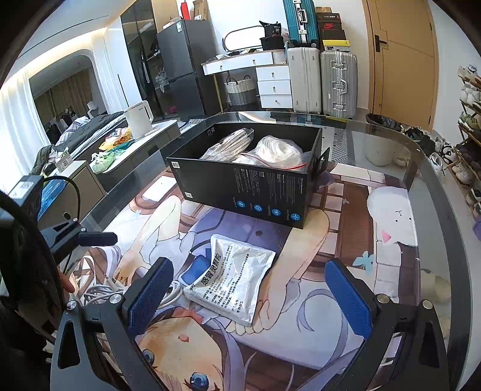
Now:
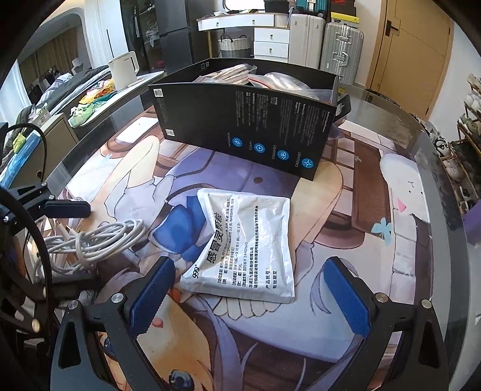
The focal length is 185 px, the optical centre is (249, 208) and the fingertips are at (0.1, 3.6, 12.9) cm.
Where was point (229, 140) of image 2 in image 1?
[235, 202]
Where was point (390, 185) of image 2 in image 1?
[376, 219]
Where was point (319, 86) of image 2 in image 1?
[304, 144]
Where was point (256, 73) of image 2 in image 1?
[253, 137]
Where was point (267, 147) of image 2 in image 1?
[263, 207]
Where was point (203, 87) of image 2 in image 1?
[209, 164]
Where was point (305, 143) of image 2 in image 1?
[290, 203]
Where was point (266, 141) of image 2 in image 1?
[262, 203]
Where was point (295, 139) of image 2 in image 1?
[282, 200]
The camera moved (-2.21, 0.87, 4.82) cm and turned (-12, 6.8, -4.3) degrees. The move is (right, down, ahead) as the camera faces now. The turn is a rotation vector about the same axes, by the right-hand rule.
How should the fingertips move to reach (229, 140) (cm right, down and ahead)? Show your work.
Match in image 1: (235, 202)
Lens distortion: too large to triangulate
Estimated depth ≈ 16.0 cm
Right of the camera ≈ -1.8 cm
Down from the camera ≈ -6.2 cm
From the fingertips = (right, down, depth) - fingertips = (-1.8, -6.2, 16.0) - (0.1, 3.6, 12.9) = (-1.9, -9.8, 3.1) cm
Between the fingers? no
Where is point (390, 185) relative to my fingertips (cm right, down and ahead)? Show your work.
Match in image 1: (376, 219)
Lens distortion: too large to triangulate
Estimated depth ≈ 15.9 cm
Right of the camera ≈ 15.6 cm
Down from the camera ≈ -2.5 cm
From the fingertips = (right, down, depth) - fingertips = (15.6, -2.5, 15.9) - (0.1, 3.6, 12.9) = (15.5, -6.1, 3.0) cm
Between the fingers? no
